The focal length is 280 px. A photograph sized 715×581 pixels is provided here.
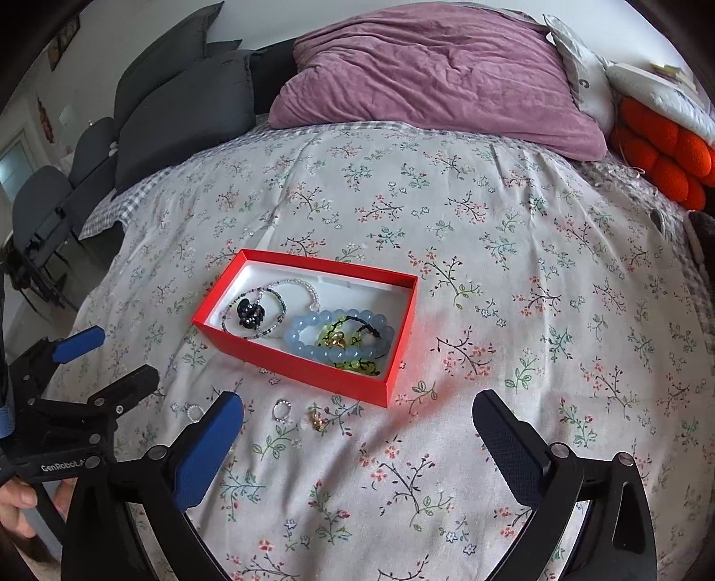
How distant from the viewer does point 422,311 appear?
0.839 ft

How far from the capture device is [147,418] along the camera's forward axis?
8.50 inches

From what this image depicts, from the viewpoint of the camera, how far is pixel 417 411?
0.663ft

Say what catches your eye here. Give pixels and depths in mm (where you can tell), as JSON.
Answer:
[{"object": "small pearl ring", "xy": [195, 411]}, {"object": "light blue bead bracelet", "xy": [340, 335]}, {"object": "red box", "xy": [286, 362], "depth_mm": 202}]

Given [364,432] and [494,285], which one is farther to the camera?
[494,285]

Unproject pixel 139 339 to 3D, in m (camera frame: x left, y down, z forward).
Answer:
(0.288, 0.034, 0.277)

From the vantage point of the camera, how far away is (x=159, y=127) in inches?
21.31

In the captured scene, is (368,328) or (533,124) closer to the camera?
(368,328)

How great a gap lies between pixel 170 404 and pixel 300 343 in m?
0.166

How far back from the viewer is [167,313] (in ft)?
0.953

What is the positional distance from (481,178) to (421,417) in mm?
323

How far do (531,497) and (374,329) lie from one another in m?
0.164

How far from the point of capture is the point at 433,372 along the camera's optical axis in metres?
0.222

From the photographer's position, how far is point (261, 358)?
0.219 m

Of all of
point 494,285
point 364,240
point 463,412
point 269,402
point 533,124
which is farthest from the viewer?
point 533,124

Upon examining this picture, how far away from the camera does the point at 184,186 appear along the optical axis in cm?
47.9

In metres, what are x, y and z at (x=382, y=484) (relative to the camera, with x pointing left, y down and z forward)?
(-0.017, 0.124, 0.174)

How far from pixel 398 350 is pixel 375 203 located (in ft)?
0.738
